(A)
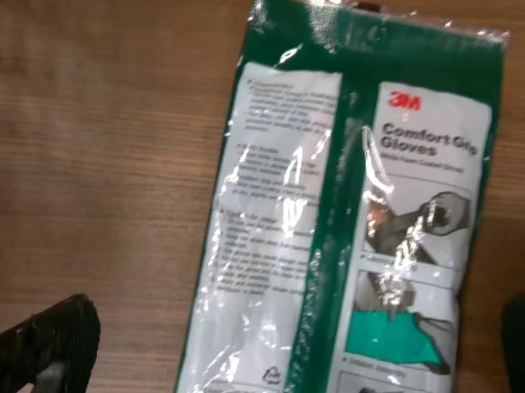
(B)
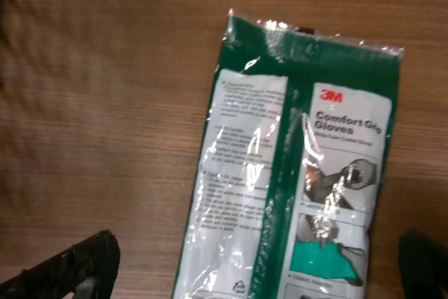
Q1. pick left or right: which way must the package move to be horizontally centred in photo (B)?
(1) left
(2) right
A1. 1

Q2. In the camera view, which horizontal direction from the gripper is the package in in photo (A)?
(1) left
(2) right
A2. 2

